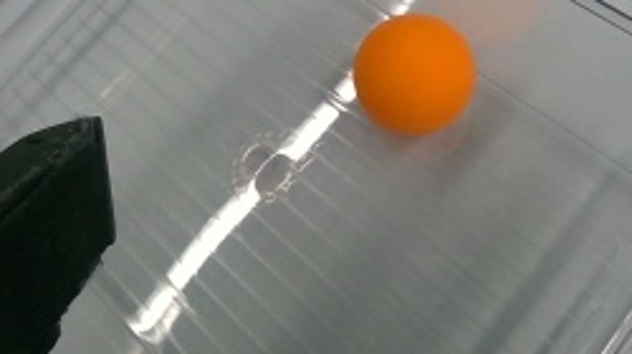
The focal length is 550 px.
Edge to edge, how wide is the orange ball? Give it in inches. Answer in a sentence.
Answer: It's about 1.6 in across.
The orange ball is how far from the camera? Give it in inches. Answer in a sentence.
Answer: It's roughly 6.8 in from the lens.
